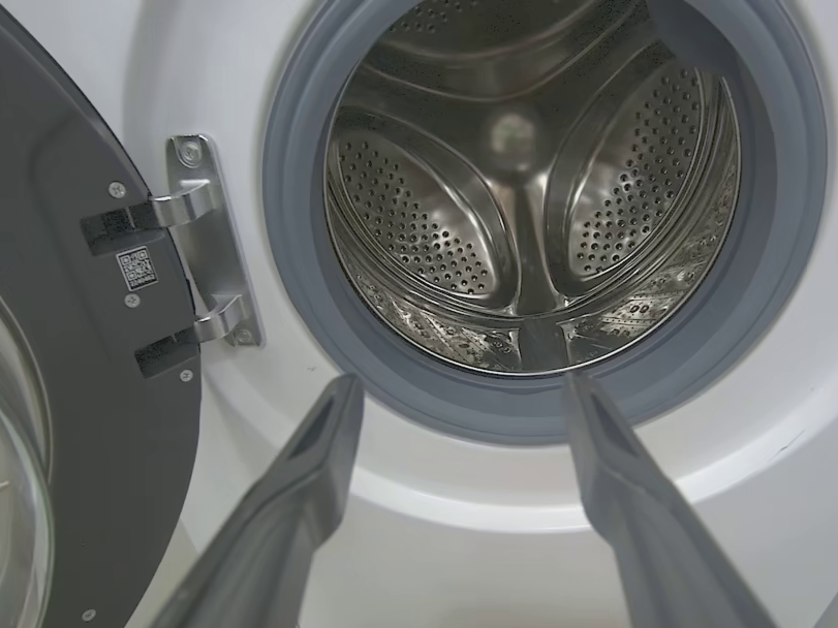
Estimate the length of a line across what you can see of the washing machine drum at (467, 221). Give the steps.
Actual size: about 33.7 cm
Edges: (271, 221), (815, 221)
Apparent size = 815 - 271 = 544 px
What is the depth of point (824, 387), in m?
0.362
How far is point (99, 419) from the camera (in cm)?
27.8
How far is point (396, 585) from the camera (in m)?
0.492
